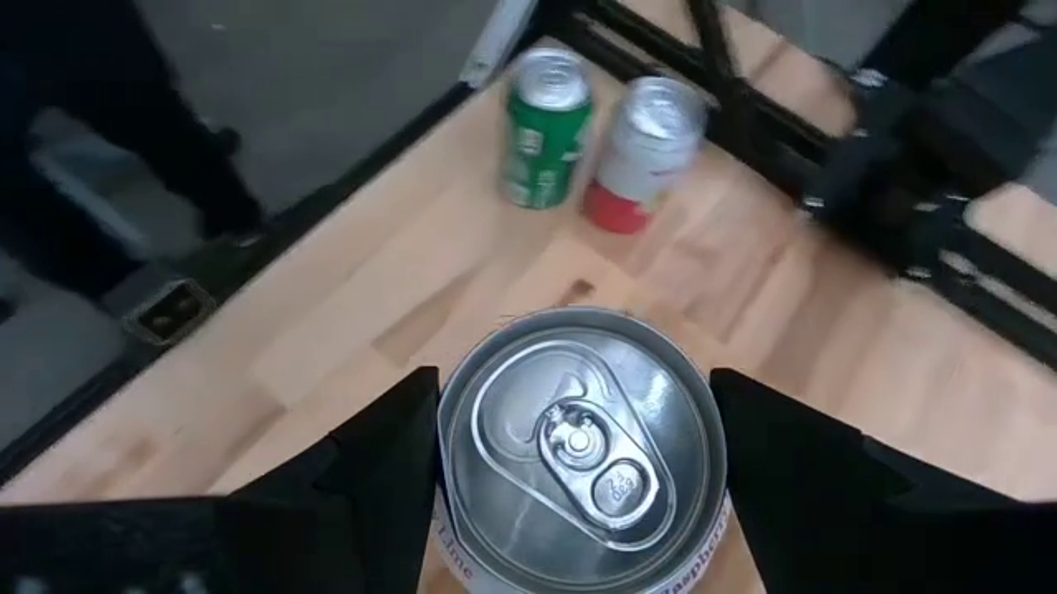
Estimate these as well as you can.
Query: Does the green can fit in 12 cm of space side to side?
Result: yep
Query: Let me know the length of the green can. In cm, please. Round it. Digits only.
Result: 12
